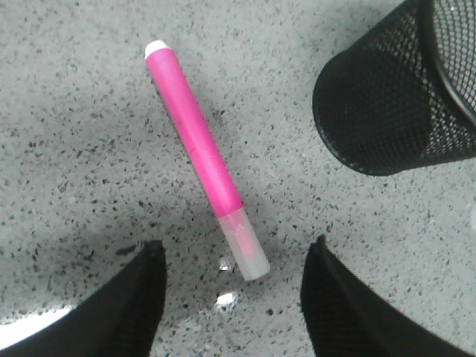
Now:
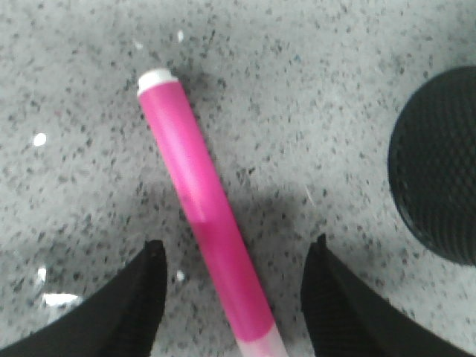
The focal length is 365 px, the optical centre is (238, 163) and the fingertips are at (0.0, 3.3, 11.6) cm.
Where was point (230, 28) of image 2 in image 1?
[204, 20]
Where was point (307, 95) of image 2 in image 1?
[257, 64]
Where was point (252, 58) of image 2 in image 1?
[219, 39]
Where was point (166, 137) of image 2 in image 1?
[166, 83]
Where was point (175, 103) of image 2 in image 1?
[171, 61]
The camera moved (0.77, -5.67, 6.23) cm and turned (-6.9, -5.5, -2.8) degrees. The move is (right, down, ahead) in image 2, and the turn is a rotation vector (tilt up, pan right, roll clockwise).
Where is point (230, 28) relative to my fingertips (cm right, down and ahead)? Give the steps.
In image 1: (204, 20)
Lens distortion: small
Corrected for the turn = (204, 20) rotated by (6.9, 5.5, 2.8) degrees = (247, -34)
Shift in y = -34 - 28 = -62 px
Pixels from centre = -34 - 163 = -197 px
Depth = (focal length × move down - pixels from centre × move ahead) / shift = (365 × (-5.67) - (-197) × 6.23) / (-62) = (-2069.55 - (-1227.31)) / (-62) = -842.24 / (-62) = 13.6 cm
Right of the camera = (x - centre x) × depth / focal length = (230 - 238) × 13.6 / 365 = -0.3 cm
Down from the camera = (y - centre y) × depth / focal length = (28 - 163) × 13.6 / 365 = -5.0 cm
From the fingertips = (right, down, depth) - fingertips = (-0.3, -5.0, 13.6) - (0.0, 3.3, 11.6) = (-0.3, -8.3, 2.0) cm
Between the fingers? no
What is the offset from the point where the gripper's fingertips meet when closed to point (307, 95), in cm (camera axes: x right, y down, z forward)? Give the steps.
In image 1: (257, 64)
Lens distortion: small
Corrected for the turn = (257, 64) rotated by (6.9, 5.5, 2.8) degrees = (300, 16)
Shift in y = 16 - 95 = -79 px
Pixels from centre = 16 - 163 = -147 px
Depth = (focal length × move down - pixels from centre × move ahead) / shift = (365 × (-5.67) - (-147) × 6.23) / (-79) = (-2069.55 - (-915.81)) / (-79) = -1153.74 / (-79) = 14.6 cm
Right of the camera = (x - centre x) × depth / focal length = (307 - 238) × 14.6 / 365 = 2.8 cm
Down from the camera = (y - centre y) × depth / focal length = (95 - 163) × 14.6 / 365 = -2.7 cm
From the fingertips = (right, down, depth) - fingertips = (2.8, -2.7, 14.6) - (0.0, 3.3, 11.6) = (2.8, -6.0, 3.0) cm
Between the fingers? no
